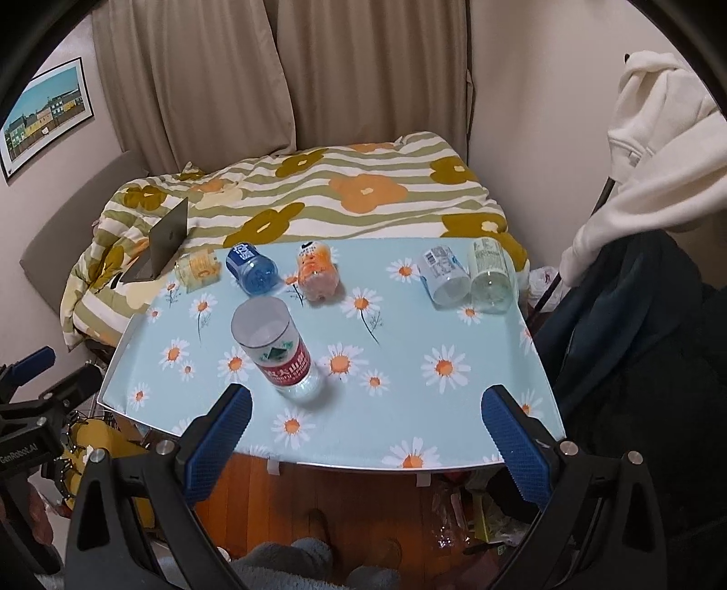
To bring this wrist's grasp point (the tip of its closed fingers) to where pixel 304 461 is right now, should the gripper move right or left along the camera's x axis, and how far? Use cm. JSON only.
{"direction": "left", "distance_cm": 7.0}

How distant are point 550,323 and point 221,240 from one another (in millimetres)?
1002

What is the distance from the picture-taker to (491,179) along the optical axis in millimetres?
1146

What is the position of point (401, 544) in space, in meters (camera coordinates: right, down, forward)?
(0.129, 0.826, 0.716)

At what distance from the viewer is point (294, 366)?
28.6cm

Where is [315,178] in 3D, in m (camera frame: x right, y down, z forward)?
(-0.197, -0.522, 1.014)

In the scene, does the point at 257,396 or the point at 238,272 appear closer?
the point at 257,396

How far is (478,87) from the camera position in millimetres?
981

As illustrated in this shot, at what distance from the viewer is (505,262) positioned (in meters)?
0.382

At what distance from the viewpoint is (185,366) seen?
14.58 inches

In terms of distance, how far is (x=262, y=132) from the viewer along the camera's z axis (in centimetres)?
128.5

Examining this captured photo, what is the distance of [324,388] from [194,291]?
0.340 metres

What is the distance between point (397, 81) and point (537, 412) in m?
1.666

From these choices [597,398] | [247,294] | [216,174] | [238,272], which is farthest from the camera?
[216,174]

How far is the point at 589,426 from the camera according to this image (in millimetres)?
257

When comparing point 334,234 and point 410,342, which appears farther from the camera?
point 334,234

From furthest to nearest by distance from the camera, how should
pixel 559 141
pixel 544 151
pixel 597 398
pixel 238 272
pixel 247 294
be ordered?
pixel 544 151 → pixel 559 141 → pixel 247 294 → pixel 238 272 → pixel 597 398

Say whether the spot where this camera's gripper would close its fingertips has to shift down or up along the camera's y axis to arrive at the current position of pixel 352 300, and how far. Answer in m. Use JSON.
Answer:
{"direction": "up", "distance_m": 0.050}

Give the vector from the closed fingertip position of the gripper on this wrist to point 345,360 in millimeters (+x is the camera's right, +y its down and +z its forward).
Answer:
(-26, 30, 234)

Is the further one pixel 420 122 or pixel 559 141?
pixel 420 122

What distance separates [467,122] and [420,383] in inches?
59.57

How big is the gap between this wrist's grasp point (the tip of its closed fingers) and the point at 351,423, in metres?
0.204

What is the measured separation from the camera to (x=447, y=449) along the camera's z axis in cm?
27.8

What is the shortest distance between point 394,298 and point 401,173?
0.849 meters

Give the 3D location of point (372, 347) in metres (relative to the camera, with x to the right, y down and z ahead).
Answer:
(0.011, 0.051, 0.372)

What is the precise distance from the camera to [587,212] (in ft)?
1.836

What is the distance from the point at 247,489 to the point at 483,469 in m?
0.997
